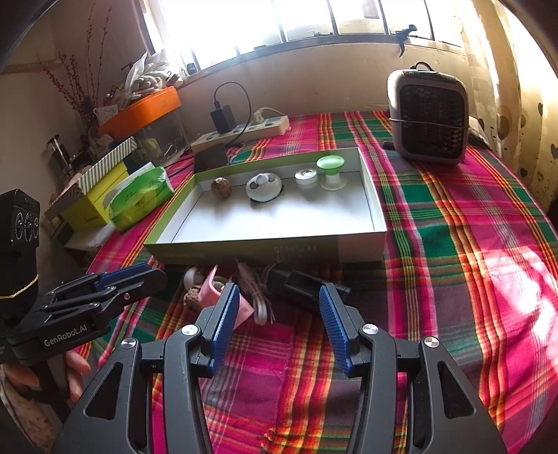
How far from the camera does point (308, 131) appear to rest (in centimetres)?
41.2

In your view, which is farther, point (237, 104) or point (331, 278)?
point (237, 104)

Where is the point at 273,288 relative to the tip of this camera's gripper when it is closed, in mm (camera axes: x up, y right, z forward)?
(-3, -4, 25)

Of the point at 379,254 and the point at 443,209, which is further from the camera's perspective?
the point at 443,209

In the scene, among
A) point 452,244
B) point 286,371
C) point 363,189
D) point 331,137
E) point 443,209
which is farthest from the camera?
point 331,137

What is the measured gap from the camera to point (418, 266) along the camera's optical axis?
147 mm

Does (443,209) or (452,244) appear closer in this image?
(452,244)

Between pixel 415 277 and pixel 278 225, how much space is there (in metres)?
0.142

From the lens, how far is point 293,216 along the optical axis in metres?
0.227

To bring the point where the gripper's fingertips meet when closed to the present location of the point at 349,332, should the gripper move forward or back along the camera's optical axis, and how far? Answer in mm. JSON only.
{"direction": "back", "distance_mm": 54}

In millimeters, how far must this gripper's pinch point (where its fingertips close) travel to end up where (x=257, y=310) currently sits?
33

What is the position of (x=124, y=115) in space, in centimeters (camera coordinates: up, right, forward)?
(32.1, -41.2, 40.2)

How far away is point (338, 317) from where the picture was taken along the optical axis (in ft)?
0.281

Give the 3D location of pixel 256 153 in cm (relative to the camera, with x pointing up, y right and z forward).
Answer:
(14.9, -3.8, 37.8)

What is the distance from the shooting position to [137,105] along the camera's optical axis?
39.3cm

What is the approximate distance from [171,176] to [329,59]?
49.1cm

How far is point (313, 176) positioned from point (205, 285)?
0.549 ft

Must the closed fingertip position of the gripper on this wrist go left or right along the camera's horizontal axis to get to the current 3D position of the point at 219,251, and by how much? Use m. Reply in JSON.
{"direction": "left", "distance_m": 0.052}

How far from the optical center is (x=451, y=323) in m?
0.107

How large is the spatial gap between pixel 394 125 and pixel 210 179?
277mm

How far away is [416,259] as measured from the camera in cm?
15.1

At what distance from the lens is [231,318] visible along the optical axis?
0.319 ft

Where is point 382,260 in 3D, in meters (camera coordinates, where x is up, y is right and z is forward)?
(-0.022, 0.087, 0.162)

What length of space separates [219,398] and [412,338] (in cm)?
14.1

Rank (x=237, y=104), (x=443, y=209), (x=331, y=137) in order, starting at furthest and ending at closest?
(x=237, y=104) → (x=331, y=137) → (x=443, y=209)

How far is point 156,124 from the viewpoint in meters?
0.490

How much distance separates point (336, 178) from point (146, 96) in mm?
532
